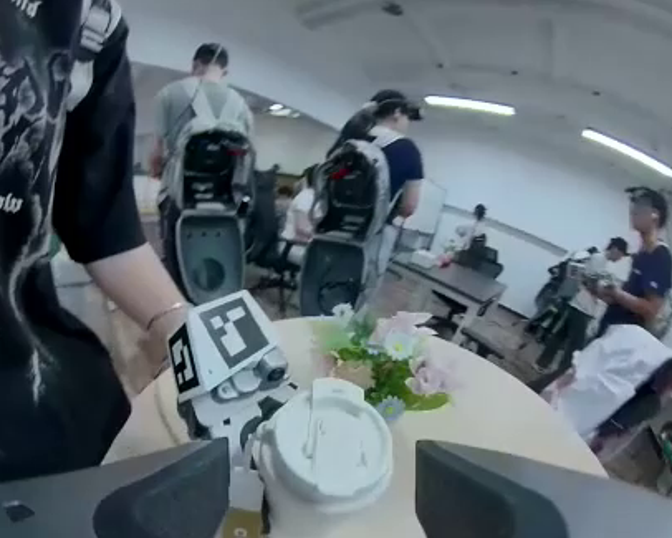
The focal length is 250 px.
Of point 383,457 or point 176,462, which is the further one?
point 383,457

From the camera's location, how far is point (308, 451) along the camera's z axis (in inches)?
4.53

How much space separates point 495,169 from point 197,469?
17.093ft

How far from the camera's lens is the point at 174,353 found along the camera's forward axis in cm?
18.0

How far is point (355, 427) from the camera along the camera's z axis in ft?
0.453

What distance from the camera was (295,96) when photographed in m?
3.315

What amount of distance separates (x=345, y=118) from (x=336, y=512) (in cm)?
489.5

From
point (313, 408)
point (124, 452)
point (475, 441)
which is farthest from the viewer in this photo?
point (475, 441)

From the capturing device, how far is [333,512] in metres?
0.095

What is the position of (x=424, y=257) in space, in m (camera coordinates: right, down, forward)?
(0.624, -0.092, 1.750)

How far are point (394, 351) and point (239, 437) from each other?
0.189 m

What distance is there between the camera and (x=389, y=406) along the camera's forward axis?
0.260m

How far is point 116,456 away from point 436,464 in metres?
0.377

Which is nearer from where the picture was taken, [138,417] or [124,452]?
[124,452]

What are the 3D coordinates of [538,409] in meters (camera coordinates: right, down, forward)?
(0.554, 0.345, 0.501)

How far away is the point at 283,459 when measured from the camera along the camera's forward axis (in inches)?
4.17

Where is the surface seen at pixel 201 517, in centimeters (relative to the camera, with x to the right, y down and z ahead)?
(-4.5, 8.2, 5.1)

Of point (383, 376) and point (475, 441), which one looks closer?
point (383, 376)

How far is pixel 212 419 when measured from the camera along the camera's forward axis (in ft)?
0.513

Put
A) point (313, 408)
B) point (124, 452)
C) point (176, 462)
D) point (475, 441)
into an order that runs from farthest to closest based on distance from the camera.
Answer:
point (475, 441) → point (124, 452) → point (313, 408) → point (176, 462)

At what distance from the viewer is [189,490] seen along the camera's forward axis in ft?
0.169

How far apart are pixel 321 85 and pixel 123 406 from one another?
4.497 m

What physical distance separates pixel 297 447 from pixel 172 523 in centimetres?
8.0
